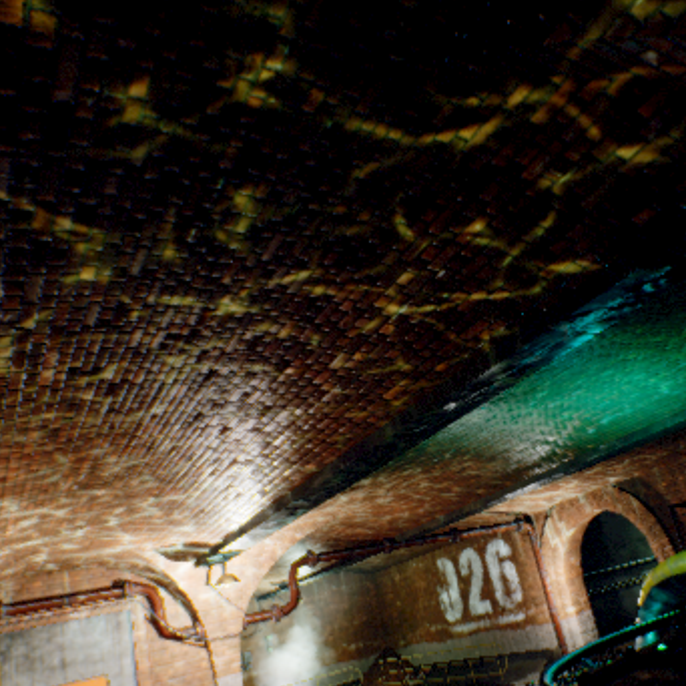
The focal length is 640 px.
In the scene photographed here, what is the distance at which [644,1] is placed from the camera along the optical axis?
8.28ft

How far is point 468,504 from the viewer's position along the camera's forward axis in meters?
12.9

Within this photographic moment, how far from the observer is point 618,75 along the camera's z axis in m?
2.94

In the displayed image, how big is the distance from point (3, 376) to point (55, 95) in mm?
2593

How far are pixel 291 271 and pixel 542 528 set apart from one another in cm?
1554

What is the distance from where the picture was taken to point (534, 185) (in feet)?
11.7

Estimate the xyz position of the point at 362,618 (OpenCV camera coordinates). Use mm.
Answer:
(816, 10968, 24498)

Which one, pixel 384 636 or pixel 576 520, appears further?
pixel 384 636

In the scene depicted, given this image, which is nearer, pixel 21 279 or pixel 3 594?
pixel 21 279

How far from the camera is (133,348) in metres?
4.87

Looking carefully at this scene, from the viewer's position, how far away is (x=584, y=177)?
3500mm

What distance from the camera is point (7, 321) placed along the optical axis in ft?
13.7

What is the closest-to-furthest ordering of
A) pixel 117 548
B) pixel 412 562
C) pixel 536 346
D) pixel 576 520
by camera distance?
pixel 536 346 → pixel 117 548 → pixel 576 520 → pixel 412 562

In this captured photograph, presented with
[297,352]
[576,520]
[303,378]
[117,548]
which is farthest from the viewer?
[576,520]

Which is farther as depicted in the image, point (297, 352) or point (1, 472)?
point (1, 472)

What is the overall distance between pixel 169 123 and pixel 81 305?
161cm

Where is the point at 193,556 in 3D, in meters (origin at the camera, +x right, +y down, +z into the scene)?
(-2.63, 3.95, 11.94)

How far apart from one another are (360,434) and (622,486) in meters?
11.1

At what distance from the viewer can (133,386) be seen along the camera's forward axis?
5460 millimetres

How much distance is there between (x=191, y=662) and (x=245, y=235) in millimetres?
11193

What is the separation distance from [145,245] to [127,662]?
10742mm

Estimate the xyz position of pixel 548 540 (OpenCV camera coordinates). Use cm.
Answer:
(584, 561, 1695)

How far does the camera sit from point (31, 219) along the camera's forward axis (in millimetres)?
3407
